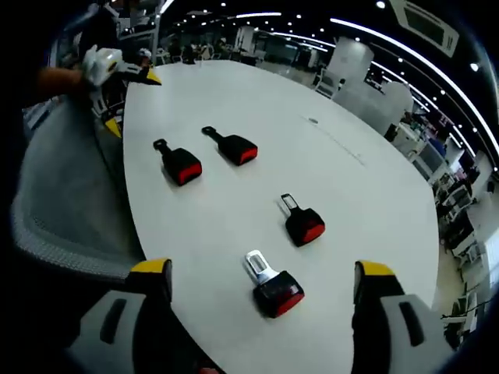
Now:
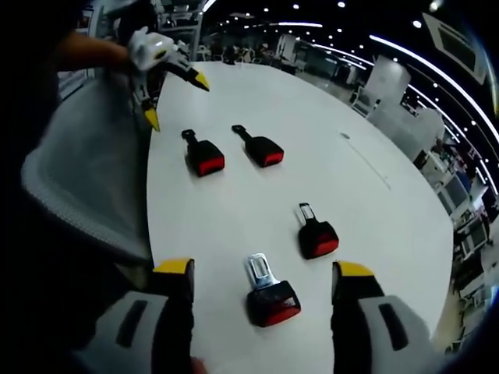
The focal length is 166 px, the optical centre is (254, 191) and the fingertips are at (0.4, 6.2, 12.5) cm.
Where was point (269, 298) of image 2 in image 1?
[275, 291]
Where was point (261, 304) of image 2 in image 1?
[269, 298]
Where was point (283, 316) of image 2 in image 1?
[290, 304]
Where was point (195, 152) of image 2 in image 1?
[171, 162]
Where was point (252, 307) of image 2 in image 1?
[260, 302]
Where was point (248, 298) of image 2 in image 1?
[254, 294]
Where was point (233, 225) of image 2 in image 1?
[222, 226]
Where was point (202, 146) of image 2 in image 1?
[177, 154]
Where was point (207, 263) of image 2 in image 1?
[205, 267]
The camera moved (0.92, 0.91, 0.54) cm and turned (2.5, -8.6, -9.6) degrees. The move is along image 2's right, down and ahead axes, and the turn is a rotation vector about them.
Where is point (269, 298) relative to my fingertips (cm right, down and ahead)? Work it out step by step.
Same point in image 1: (275, 291)
Lens distortion: too large to triangulate
Estimated depth ≈ 14.3 cm
Right of the camera ≈ 1.5 cm
Down from the camera ≈ 11.0 cm
From the fingertips = (right, down, depth) - fingertips = (1.5, 11.0, 14.3) - (0.4, 6.2, 12.5) = (1.1, 4.8, 1.8) cm
Would the fingertips close on that exact spot? no
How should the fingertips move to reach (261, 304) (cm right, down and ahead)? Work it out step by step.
Same point in image 1: (269, 298)
Lens distortion: too large to triangulate
Estimated depth ≈ 13.9 cm
Right of the camera ≈ 0.7 cm
Down from the camera ≈ 11.5 cm
From the fingertips = (right, down, depth) - fingertips = (0.7, 11.5, 13.9) - (0.4, 6.2, 12.5) = (0.3, 5.3, 1.4) cm
Would the fingertips close on that exact spot? no
